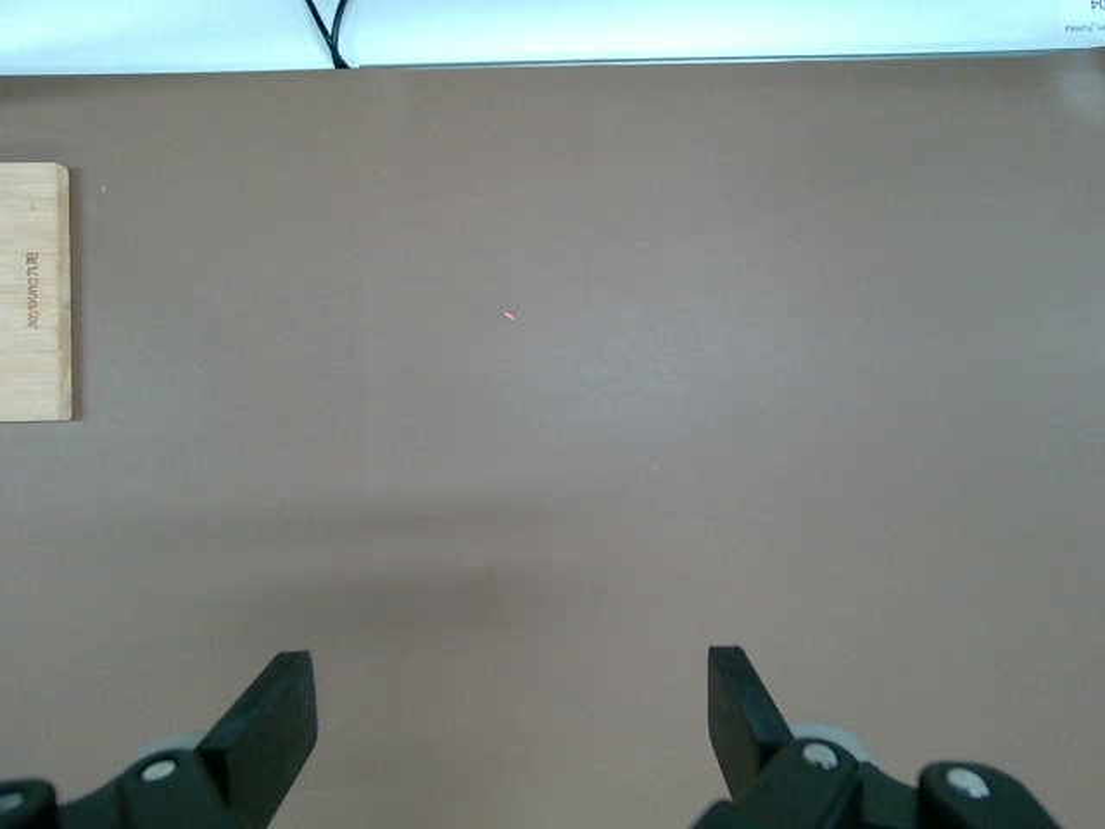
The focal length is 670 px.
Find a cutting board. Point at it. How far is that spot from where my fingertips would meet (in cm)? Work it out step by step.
Where the fingertips would meet: at (512, 660), depth ~ 16.4 cm
Cutting board: at (37, 344), depth ~ 60.7 cm
Ahead = object depth - fingertip depth = 60.7 - 16.4 = 44.3 cm
Right of the fingertips ~ -46.6 cm
Down from the fingertips ~ -12.6 cm
Total distance = sqrt(ahead**2 + right**2 + down**2) = sqrt(44.3**2 + (-46.6)**2 + (-12.6)**2) = 65.5 cm
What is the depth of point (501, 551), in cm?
62.7
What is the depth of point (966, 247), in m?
0.631
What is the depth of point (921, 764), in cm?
63.0
